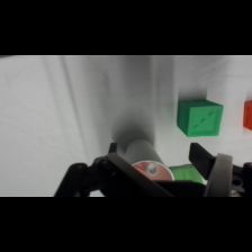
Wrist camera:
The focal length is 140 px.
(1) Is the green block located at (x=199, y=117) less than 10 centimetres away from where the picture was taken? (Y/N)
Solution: N
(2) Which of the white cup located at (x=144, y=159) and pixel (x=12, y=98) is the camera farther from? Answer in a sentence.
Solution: Of the white cup located at (x=144, y=159) and pixel (x=12, y=98), the one sitting further away is pixel (x=12, y=98).
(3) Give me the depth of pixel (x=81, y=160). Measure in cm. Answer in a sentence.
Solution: Looking through the camera, pixel (x=81, y=160) is about 31.9 centimetres away.
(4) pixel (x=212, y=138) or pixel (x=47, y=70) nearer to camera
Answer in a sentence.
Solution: Between pixel (x=212, y=138) and pixel (x=47, y=70), the one more in the foreground is pixel (x=47, y=70).
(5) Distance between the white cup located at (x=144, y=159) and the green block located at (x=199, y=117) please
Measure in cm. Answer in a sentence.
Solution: The direct distance between the white cup located at (x=144, y=159) and the green block located at (x=199, y=117) works out to 12.1 centimetres.
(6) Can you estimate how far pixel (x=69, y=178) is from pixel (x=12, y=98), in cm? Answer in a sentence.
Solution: As the crow flies, pixel (x=12, y=98) to pixel (x=69, y=178) is 28.3 centimetres.
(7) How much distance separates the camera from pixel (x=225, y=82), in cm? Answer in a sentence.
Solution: Pixel (x=225, y=82) appears at a camera distance of 26.0 centimetres.
